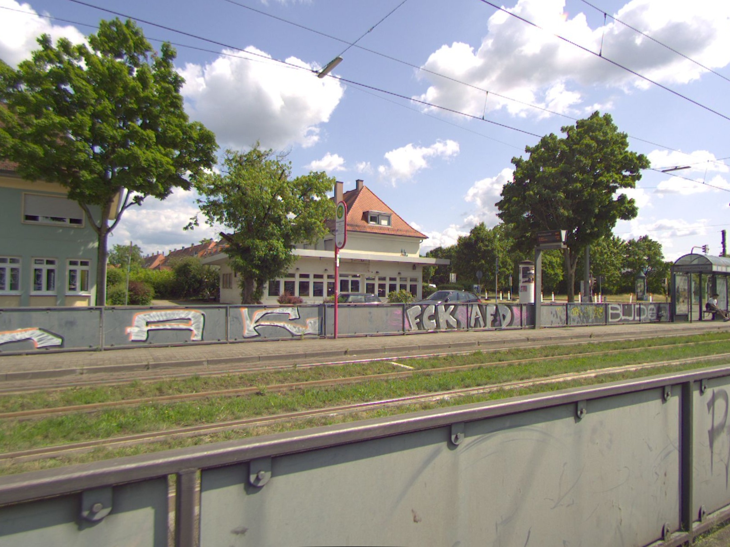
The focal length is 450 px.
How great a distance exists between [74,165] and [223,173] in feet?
26.0

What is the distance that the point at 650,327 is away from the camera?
16.8 meters

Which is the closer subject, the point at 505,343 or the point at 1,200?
the point at 505,343

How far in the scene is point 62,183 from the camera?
17666 millimetres

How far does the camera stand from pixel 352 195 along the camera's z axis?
4418 cm

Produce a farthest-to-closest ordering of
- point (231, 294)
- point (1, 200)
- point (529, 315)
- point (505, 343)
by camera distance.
point (231, 294) → point (1, 200) → point (529, 315) → point (505, 343)

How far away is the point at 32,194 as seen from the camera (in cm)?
2107

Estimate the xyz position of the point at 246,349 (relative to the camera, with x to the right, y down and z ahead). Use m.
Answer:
(-2.49, 1.53, 9.35)

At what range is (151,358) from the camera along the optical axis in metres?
8.24

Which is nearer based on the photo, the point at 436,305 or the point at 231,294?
the point at 436,305

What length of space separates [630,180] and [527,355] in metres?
29.0

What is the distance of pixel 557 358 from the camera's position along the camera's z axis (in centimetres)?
972

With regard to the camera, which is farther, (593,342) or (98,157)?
(98,157)

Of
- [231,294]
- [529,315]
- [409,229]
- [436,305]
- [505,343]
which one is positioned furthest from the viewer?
[409,229]

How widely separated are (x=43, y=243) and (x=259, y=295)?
413 inches

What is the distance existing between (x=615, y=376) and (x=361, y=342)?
17.1ft

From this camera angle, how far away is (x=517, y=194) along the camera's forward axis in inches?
1203

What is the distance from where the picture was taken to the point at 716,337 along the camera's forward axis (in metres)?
13.6

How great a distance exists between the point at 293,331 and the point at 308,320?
1.59ft

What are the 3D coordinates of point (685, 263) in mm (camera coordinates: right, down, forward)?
(14706, -428, 20903)

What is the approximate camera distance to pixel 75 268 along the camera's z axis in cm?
2196

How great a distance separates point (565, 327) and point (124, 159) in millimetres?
16359

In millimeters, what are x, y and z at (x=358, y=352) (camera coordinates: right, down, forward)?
(-154, 1705, 10070)
